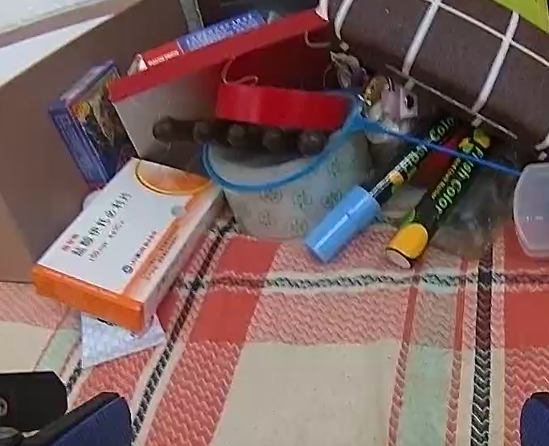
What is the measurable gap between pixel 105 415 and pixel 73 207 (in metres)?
0.29

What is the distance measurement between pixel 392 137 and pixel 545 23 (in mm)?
151

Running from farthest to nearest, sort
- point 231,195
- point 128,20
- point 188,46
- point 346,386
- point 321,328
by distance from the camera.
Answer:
point 128,20, point 188,46, point 231,195, point 321,328, point 346,386

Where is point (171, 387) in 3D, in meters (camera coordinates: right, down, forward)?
(-0.049, 0.076, 0.269)

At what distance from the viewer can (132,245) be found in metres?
0.32

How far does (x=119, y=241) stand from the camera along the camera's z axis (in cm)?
32.2

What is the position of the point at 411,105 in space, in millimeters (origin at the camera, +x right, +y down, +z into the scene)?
(73, -63, 312)

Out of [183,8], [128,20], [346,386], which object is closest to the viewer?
[346,386]

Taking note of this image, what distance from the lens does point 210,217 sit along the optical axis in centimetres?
36.0

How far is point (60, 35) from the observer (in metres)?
0.57

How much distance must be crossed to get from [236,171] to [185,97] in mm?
62

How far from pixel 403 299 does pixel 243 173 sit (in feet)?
0.38

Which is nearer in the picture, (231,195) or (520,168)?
(520,168)

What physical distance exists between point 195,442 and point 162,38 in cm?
34.6

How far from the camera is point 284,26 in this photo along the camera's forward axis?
354mm

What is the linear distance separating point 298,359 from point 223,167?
4.96 inches

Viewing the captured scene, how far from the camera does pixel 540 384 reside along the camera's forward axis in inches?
8.28

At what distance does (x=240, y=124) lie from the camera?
317mm

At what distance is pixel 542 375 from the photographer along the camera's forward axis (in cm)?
21.4

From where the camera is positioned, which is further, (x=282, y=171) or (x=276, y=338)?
(x=282, y=171)

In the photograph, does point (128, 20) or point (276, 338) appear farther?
point (128, 20)

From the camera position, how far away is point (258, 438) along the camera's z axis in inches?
9.13

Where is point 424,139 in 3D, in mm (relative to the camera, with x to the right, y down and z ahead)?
(77, -44, 304)
